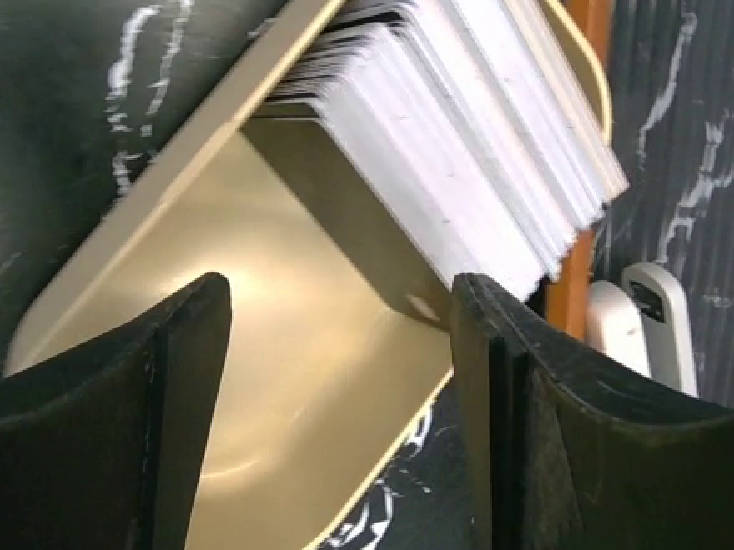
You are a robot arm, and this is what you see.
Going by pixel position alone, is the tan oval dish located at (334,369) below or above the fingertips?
below
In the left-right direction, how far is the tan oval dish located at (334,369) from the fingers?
left: 0.5 centimetres
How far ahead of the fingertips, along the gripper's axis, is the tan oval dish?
1.7 centimetres
